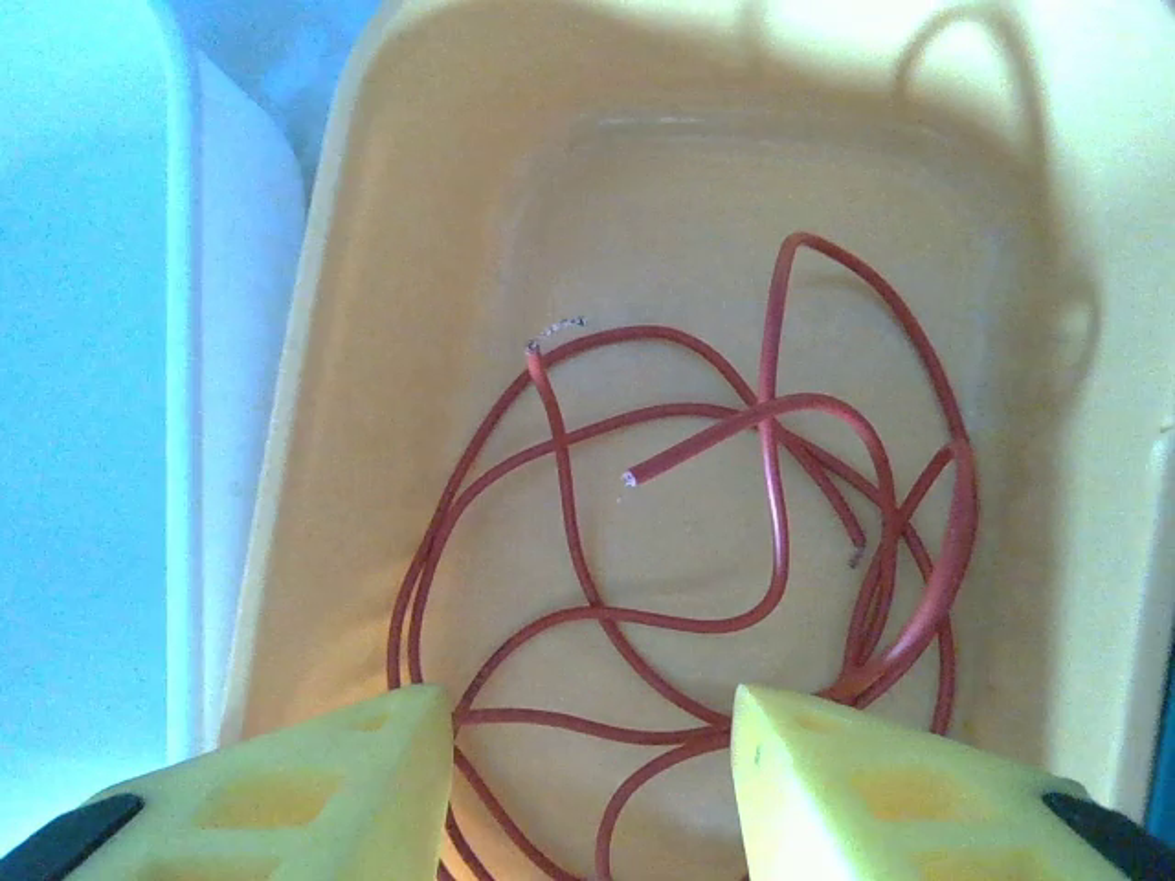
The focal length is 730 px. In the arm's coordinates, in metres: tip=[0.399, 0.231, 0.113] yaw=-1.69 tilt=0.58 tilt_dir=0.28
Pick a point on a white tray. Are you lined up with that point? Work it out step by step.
White tray: pixel (540, 164)
Going straight down, the gripper lands at: (682, 612)
Offset right in the picture ~ -0.036 m
Offset up in the picture ~ 0.123 m
Picture right, in the arm's axes = (cos(yaw), sin(yaw)) = (cos(-1.69), sin(-1.69)) = (-0.119, -0.993)
Picture up, in the arm's axes = (-sin(yaw), cos(yaw)) = (0.993, -0.119)
Move = offset right * picture right + offset up * picture up = -0.036 * (-0.119, -0.993) + 0.123 * (0.993, -0.119) = (0.126, 0.021) m
Target = tip + move = (0.399, 0.231) + (0.126, 0.021) = (0.525, 0.252) m
Distance to move = sqrt(0.126**2 + 0.021**2) = 0.128 m
Lined up (within 0.02 m)? 0.128 >= 0.02, so no
